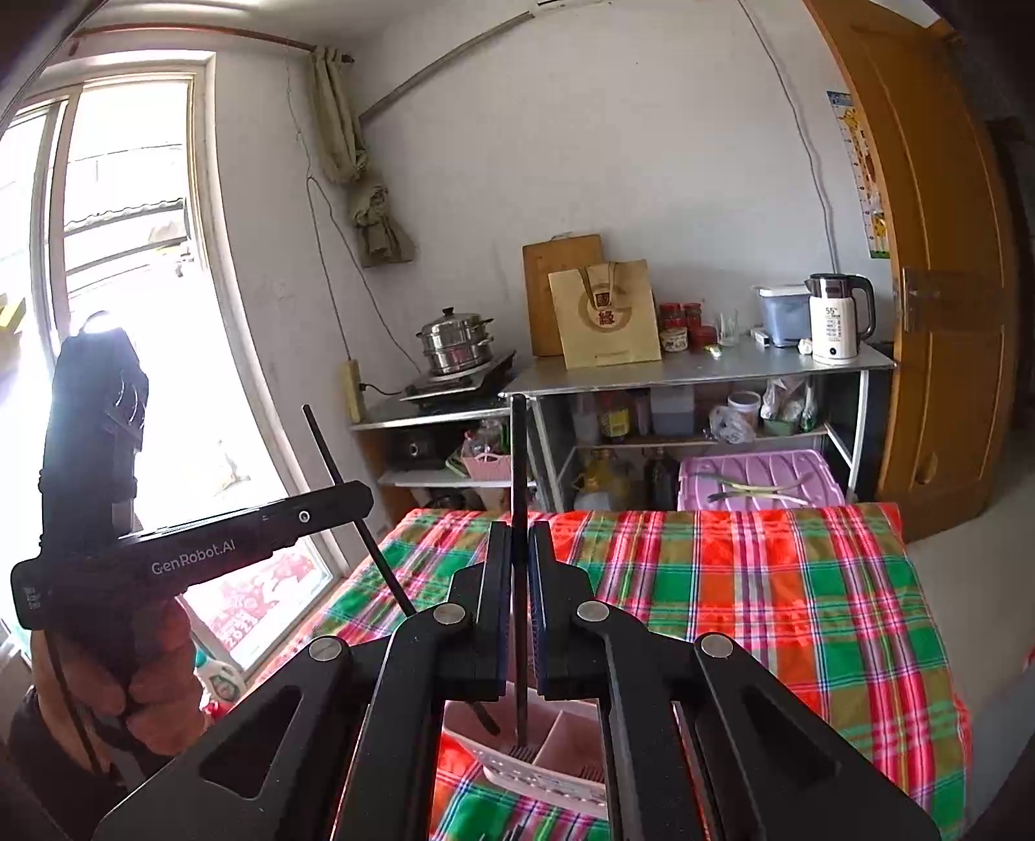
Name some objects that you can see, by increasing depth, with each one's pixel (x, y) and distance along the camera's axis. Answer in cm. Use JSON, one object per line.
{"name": "white electric kettle", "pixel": [836, 338], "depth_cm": 76.6}
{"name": "gray plastic container", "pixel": [785, 309], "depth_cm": 98.2}
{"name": "purple plastic storage box", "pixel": [805, 474], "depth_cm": 102.8}
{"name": "brown paper bag", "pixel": [605, 312], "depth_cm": 116.2}
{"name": "clear drinking glass", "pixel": [728, 332], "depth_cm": 119.1}
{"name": "glass jar", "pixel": [692, 312], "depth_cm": 126.7}
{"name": "pink plastic basket", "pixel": [488, 466], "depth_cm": 131.2}
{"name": "gray plastic container", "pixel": [673, 412], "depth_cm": 133.8}
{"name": "wooden cutting board", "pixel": [541, 259], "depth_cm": 139.1}
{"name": "glass jar", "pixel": [614, 414], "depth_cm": 141.9}

